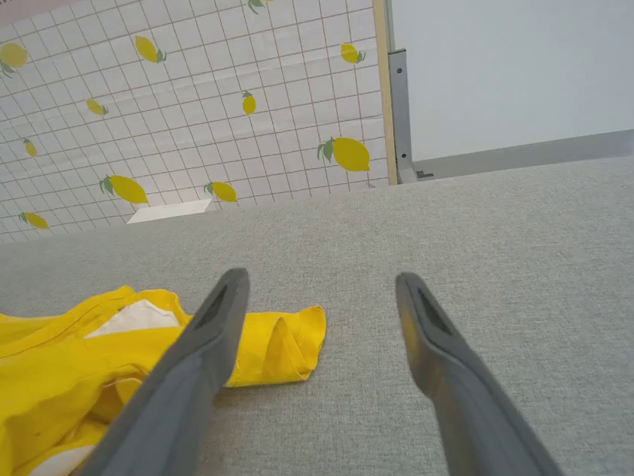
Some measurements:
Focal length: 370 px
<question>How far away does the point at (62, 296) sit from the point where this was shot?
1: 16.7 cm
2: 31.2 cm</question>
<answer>2</answer>
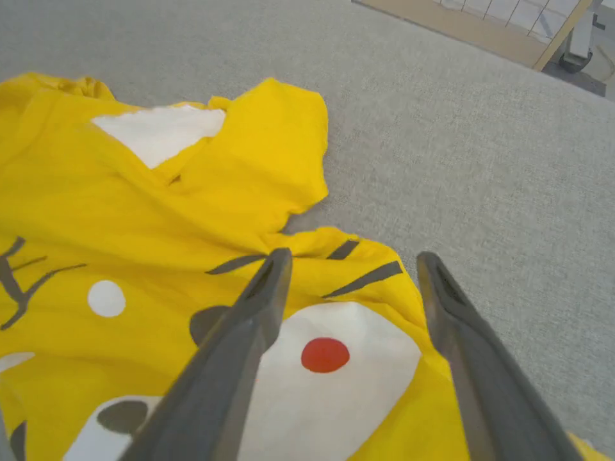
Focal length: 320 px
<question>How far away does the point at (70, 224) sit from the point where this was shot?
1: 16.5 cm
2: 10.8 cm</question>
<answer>1</answer>
